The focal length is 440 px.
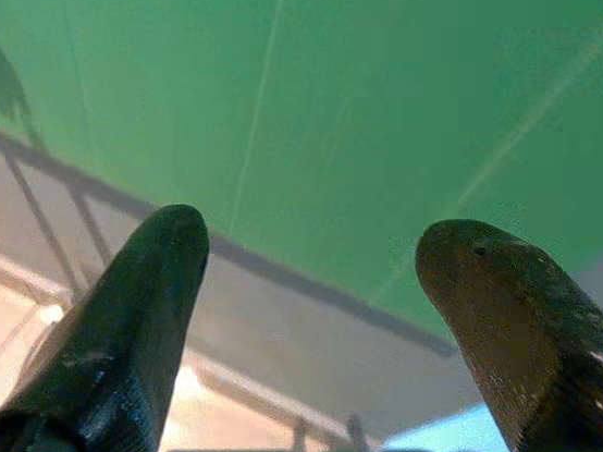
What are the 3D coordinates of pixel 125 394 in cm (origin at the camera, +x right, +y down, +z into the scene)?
(-2.3, 2.2, 5.7)

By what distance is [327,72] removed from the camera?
0.191 m

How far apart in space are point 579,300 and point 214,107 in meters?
0.197

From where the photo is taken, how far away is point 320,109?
8.13 inches

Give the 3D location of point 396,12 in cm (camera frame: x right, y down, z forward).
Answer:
(3.6, -8.1, 16.4)

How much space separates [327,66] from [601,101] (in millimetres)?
106

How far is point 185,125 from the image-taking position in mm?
245

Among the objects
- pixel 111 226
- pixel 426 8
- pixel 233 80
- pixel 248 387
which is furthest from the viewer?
pixel 248 387

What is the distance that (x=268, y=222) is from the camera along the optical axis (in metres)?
0.284

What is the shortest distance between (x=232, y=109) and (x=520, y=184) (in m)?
0.144

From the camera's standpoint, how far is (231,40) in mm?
196

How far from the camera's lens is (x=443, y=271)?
92 mm

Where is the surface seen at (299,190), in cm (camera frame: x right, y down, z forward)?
(-0.1, -2.1, 25.1)

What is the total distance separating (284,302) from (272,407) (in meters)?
0.374

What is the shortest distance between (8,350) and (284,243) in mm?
652

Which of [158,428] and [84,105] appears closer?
[158,428]

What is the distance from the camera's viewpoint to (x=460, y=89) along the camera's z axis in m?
0.177

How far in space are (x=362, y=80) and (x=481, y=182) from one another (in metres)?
0.074

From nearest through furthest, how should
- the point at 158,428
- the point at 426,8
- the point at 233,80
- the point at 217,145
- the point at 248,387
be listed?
the point at 158,428, the point at 426,8, the point at 233,80, the point at 217,145, the point at 248,387

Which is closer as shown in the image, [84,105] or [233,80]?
[233,80]

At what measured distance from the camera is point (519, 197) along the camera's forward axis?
0.205 metres

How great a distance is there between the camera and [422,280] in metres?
0.102

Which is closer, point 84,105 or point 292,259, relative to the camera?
point 84,105
